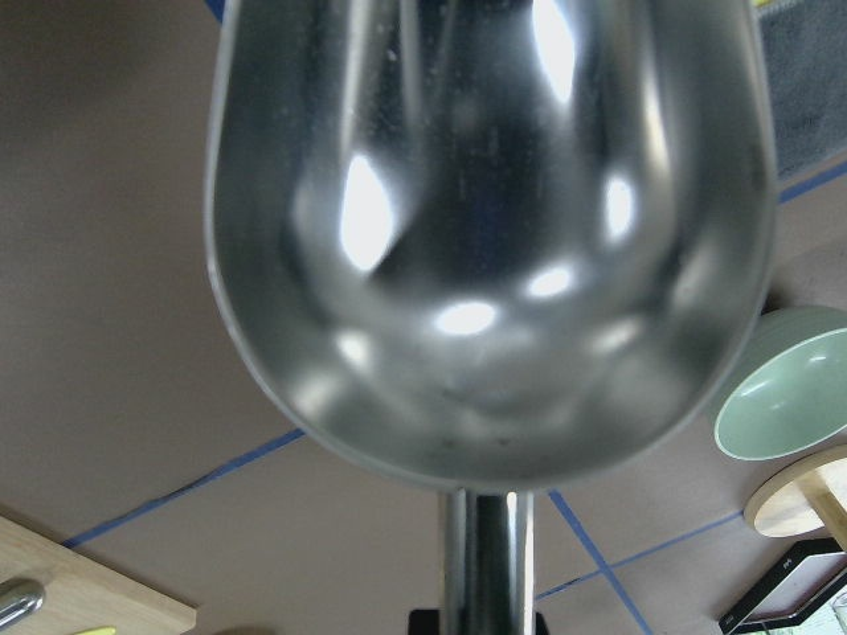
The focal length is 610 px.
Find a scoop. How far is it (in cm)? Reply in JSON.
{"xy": [490, 214], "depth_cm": 10.5}
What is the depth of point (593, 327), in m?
0.101
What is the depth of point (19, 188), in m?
0.287
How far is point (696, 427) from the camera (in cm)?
52.7
